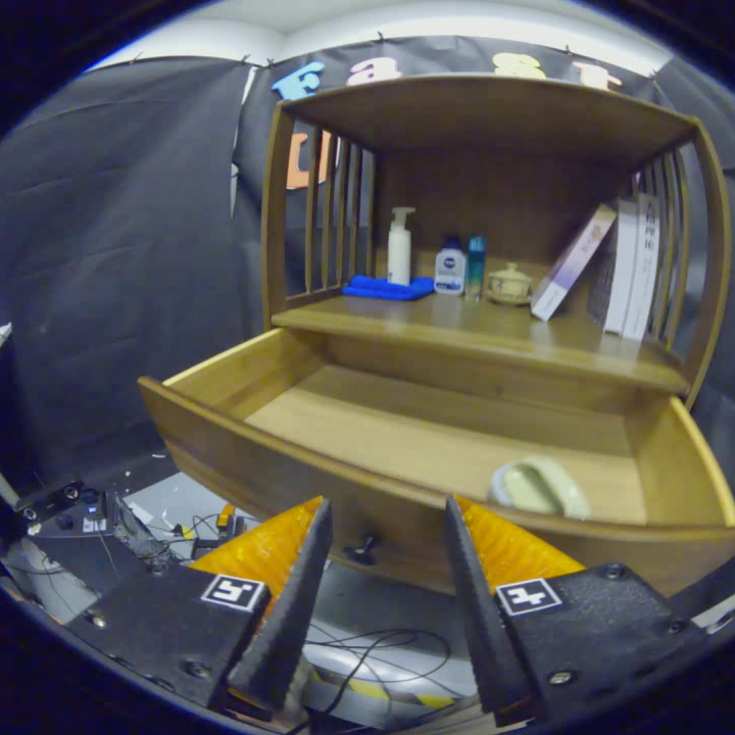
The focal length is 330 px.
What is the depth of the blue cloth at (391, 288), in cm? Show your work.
Actual span ≈ 16.9 cm
Edges: (344, 287), (433, 290)
Span in pixels = √((433 − 344)² + (290 − 287)²) = 89 px
Depth = focal length × actual span / span in pixels = 330 × 16.9 / 89 = 62.7 cm
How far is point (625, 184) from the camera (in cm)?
41.7
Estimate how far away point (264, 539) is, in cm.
9.6
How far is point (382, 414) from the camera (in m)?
0.417
